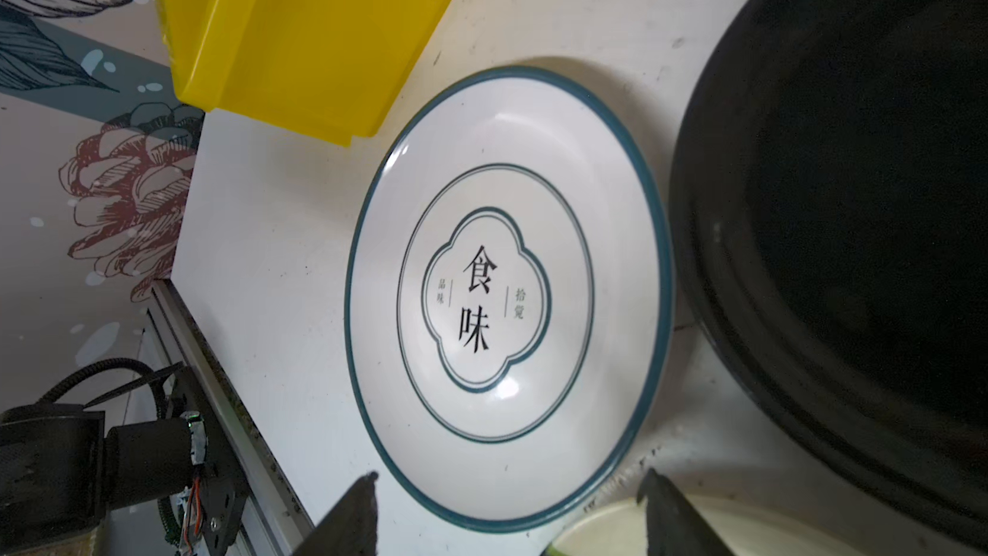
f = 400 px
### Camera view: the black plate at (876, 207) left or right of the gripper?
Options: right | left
right

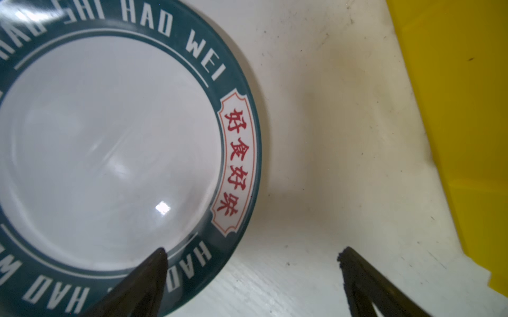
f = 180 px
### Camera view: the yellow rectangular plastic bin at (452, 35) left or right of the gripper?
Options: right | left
right

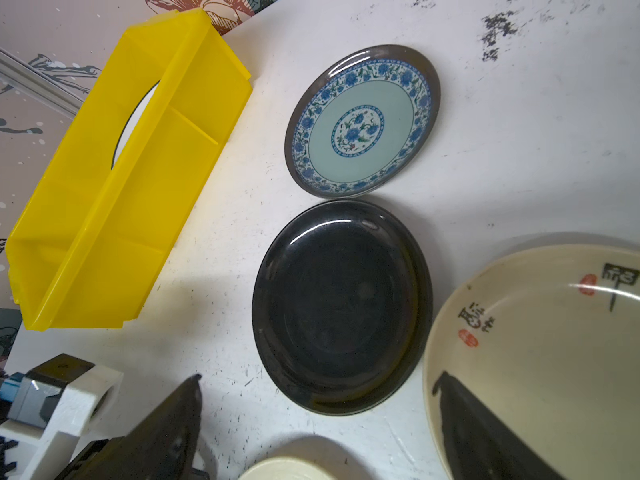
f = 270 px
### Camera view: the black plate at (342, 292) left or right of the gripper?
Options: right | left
right

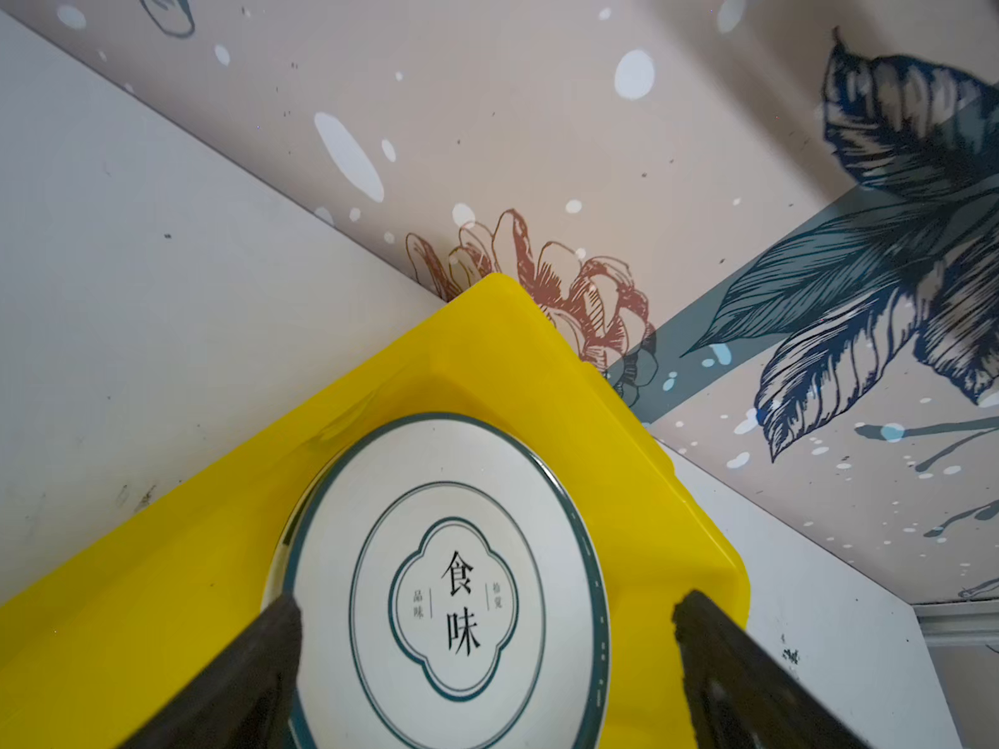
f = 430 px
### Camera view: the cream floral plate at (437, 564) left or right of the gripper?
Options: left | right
left

